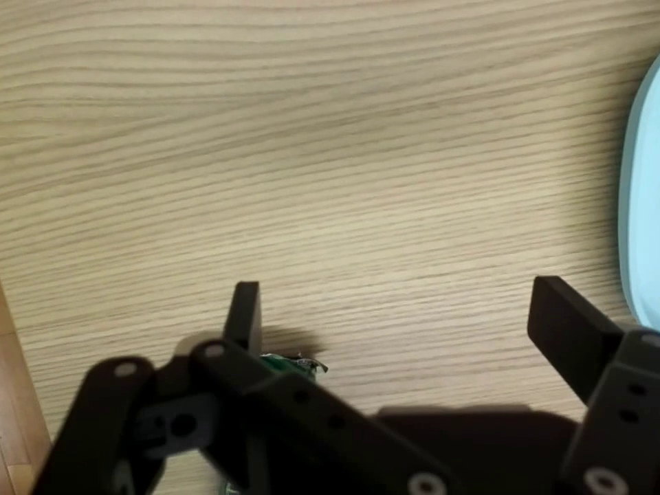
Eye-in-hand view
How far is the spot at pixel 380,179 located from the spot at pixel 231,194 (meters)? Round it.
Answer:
~0.08 m
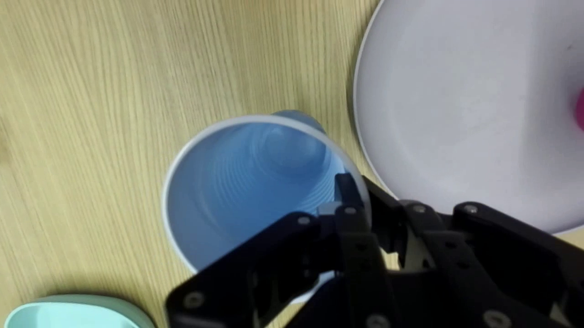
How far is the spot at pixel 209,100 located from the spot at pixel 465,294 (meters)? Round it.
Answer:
~0.27 m
